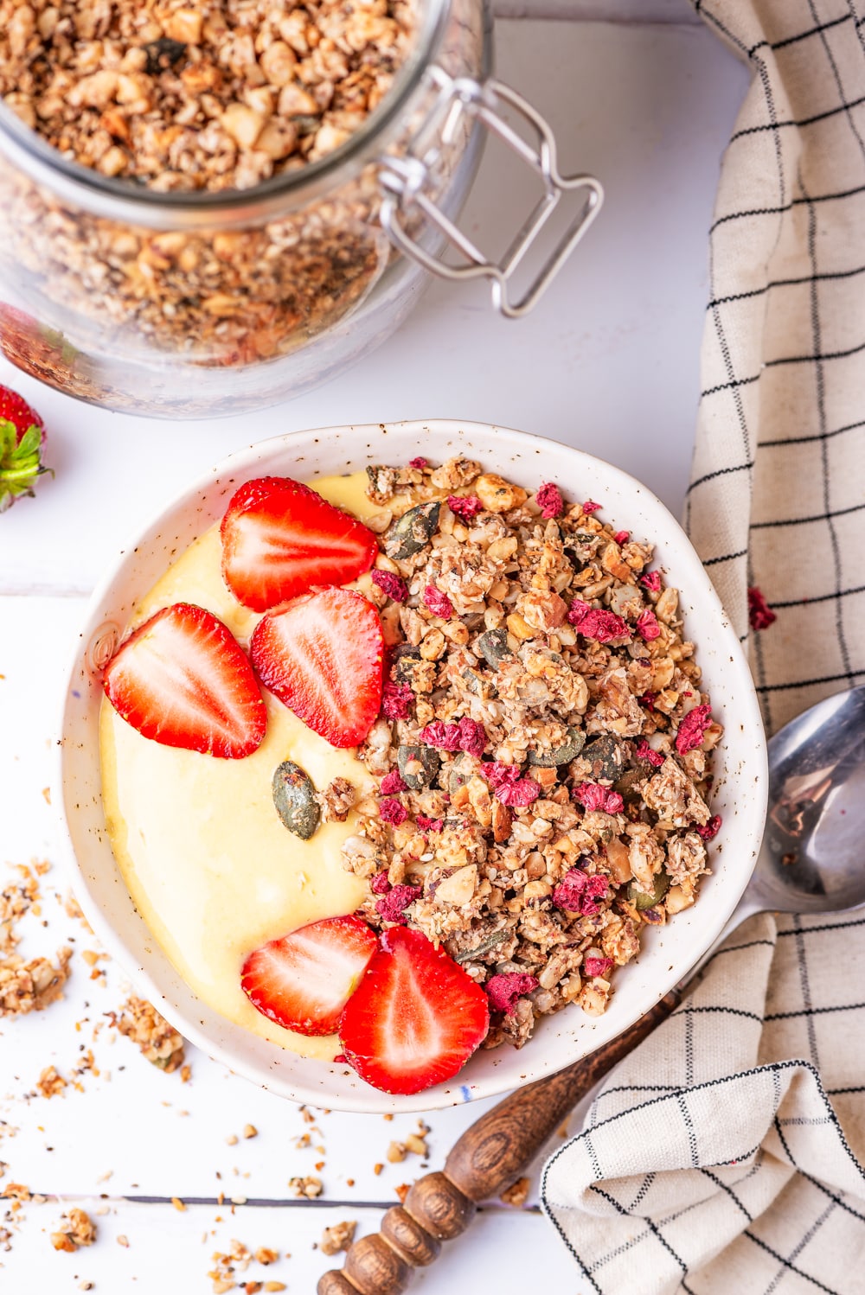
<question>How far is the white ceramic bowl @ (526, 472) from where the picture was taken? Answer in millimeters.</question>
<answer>425 mm</answer>
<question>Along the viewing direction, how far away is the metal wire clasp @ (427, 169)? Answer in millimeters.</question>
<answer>338 mm</answer>
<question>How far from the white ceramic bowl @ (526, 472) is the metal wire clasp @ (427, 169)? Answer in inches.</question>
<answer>4.0 in</answer>
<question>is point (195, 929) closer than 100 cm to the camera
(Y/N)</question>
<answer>Y</answer>
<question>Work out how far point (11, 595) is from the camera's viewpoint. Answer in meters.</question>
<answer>0.462 m</answer>
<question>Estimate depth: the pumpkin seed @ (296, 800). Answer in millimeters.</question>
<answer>406 mm</answer>
